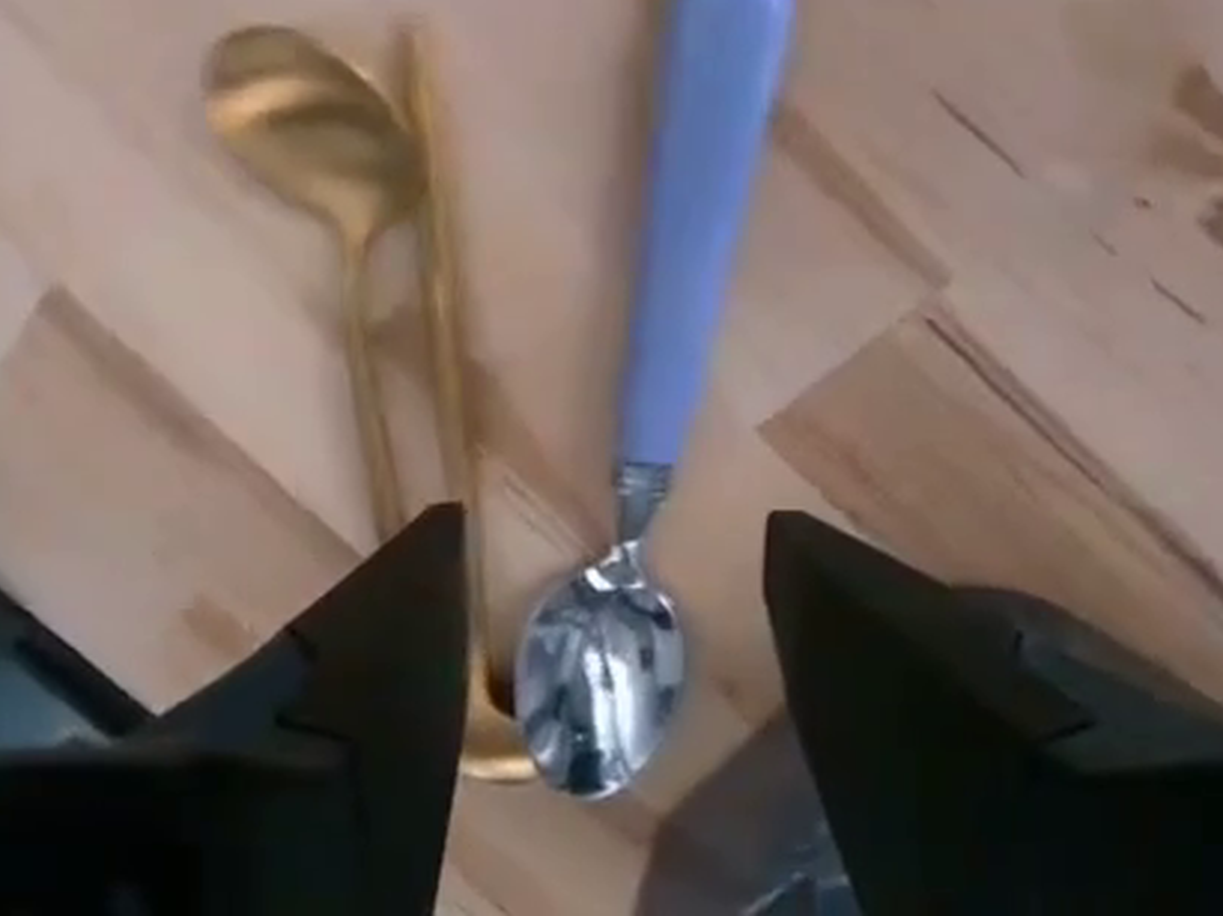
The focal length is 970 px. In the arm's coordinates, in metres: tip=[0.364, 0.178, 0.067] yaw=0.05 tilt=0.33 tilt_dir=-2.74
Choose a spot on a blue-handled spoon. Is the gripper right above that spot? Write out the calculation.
Blue-handled spoon: pixel (690, 201)
Going straight down, the gripper lands at: (741, 304)
Offset right in the picture ≈ -0.009 m
Offset up in the picture ≈ 0.019 m
Picture right, in the arm's axes = (cos(yaw), sin(yaw)) = (cos(0.05), sin(0.05)) = (0.999, 0.050)
Picture up, in the arm's axes = (-sin(yaw), cos(yaw)) = (-0.050, 0.999)
Move = offset right * picture right + offset up * picture up = -0.009 * (0.999, 0.050) + 0.019 * (-0.050, 0.999) = (-0.010, 0.019) m
Target = tip + move = (0.364, 0.178) + (-0.010, 0.019) = (0.354, 0.197) m
Distance to move = sqrt((-0.010)^2 + 0.019^2) = 0.021 m
Lined up (within 0.02 m)? 0.021 >= 0.02, so no
